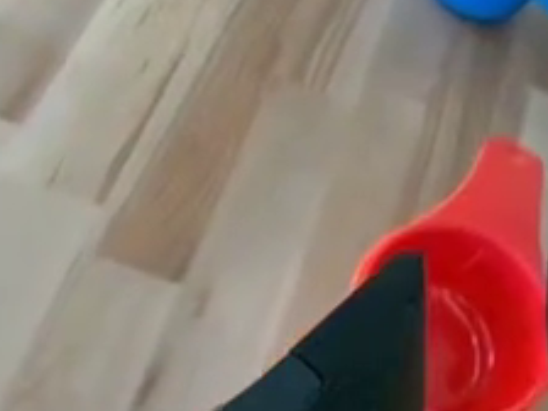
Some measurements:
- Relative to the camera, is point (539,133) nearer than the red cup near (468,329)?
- No.
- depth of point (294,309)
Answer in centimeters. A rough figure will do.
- 35 centimeters.
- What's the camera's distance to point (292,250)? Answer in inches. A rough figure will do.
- 14 inches.
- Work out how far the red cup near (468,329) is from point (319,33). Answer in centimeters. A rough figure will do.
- 18 centimeters.
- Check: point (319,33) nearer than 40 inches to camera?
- Yes.
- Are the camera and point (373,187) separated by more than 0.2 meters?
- Yes.
